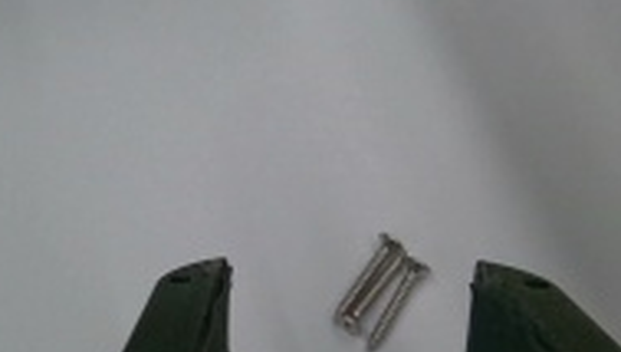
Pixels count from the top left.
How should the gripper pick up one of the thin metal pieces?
Close the jaws gently across its narrow shaft so it doesn't slip or roll away.
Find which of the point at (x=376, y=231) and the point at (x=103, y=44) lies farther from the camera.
point at (x=103, y=44)
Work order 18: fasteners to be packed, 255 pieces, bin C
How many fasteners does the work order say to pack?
255 pieces
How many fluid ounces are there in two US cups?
There are 16 US fluid ounces in two US cups.
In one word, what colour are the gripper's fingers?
Black
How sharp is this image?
Slightly blurry and low resolution
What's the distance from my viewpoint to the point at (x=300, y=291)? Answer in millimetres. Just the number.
175
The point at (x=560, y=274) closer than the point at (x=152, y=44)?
Yes.
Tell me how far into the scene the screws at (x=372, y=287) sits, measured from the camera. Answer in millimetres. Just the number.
174
